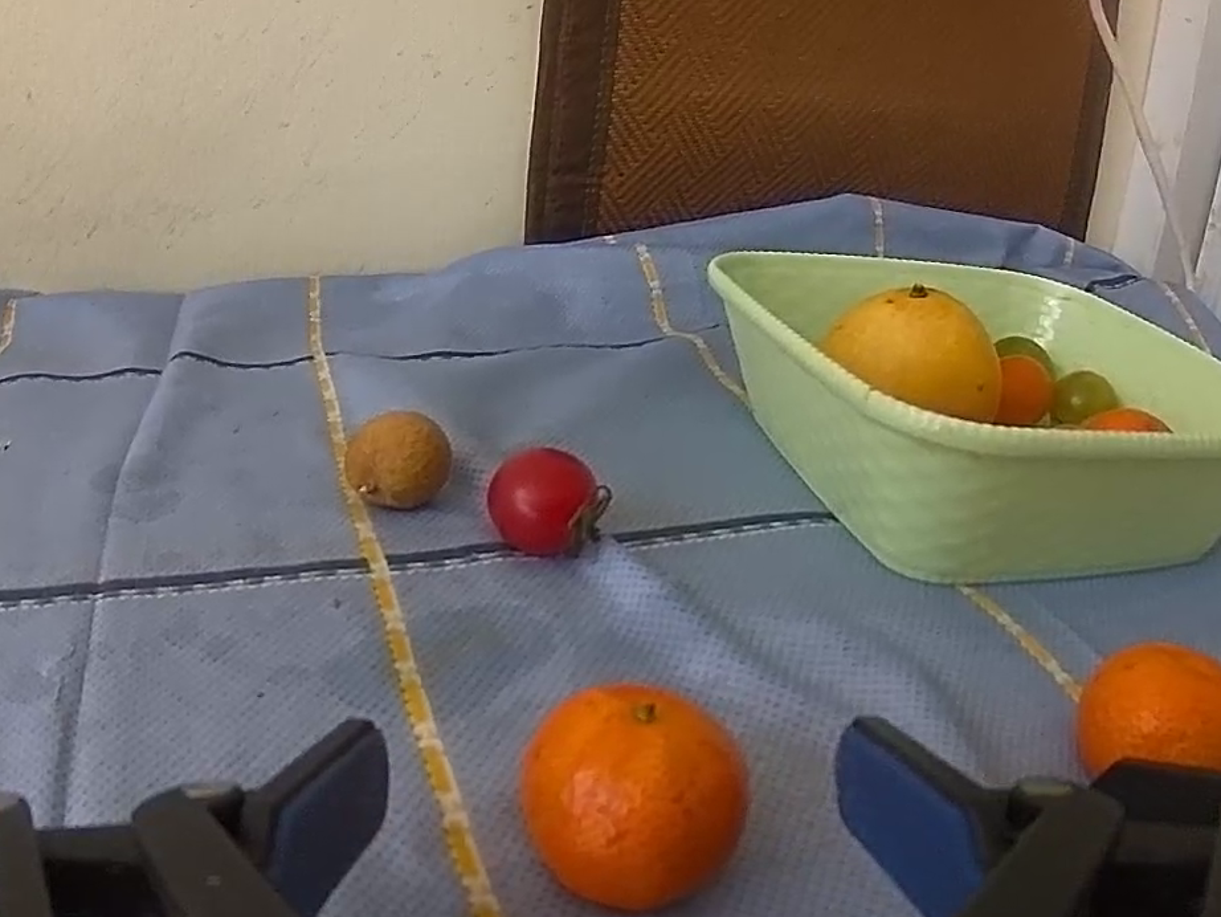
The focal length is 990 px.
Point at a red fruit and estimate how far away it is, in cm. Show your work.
Pixel: (543, 501)
Edge pixels: (502, 460), (585, 544)
Apparent size = sqrt((585 - 502)**2 + (544 - 460)**2) = 118 px
Real size ~ 3.0 cm
Depth = focal length * real size / apparent size = 990 * 3.0 / 118 = 25.2 cm
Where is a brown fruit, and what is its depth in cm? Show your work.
Pixel: (397, 457)
Edge pixels: (344, 461), (453, 461)
Apparent size = 453 - 344 = 109 px
Real size ~ 3.0 cm
Depth = focal length * real size / apparent size = 990 * 3.0 / 109 = 27.2 cm
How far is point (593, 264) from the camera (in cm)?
45.1
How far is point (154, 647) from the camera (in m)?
0.20
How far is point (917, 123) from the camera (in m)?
0.52
